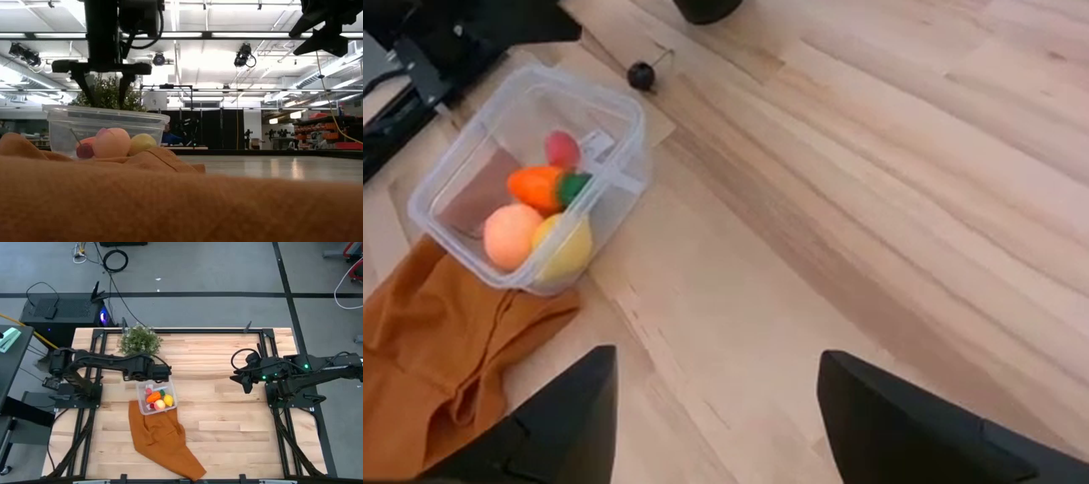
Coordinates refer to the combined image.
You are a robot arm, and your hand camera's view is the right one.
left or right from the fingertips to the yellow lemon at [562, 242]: left
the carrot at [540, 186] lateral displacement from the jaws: 106mm left
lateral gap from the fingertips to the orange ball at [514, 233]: 123mm left
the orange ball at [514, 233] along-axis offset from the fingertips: 315mm
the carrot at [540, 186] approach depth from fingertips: 346mm
